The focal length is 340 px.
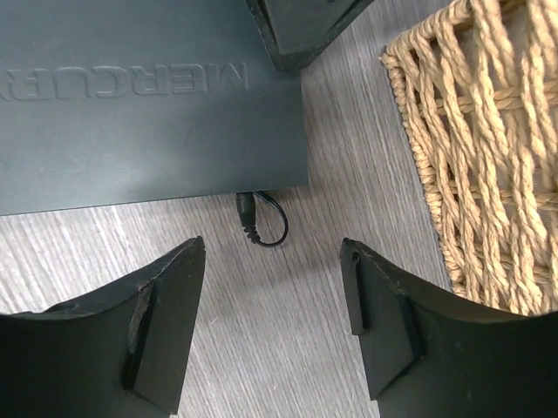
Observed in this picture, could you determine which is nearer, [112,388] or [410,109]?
[112,388]

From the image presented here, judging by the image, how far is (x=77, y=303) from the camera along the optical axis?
0.078m

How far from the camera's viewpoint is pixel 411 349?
75 mm

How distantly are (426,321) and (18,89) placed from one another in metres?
0.159

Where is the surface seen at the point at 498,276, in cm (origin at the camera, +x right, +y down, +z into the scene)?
(10.2, 3.2, 15.8)

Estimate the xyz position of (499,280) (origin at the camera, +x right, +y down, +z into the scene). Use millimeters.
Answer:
(104, 34, 161)

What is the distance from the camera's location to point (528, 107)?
11.1cm

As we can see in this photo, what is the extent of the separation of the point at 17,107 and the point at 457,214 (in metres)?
0.203

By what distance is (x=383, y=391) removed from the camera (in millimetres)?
96

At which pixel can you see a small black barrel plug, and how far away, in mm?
[248,213], 161 mm

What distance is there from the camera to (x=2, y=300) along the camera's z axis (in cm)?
16.4

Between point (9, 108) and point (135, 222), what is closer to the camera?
point (9, 108)

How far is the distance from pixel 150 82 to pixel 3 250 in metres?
0.109

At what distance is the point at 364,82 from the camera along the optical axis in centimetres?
18.2

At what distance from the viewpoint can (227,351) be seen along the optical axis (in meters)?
0.188

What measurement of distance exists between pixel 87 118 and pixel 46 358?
11.0cm

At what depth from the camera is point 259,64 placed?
0.481 feet

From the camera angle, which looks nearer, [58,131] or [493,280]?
[58,131]
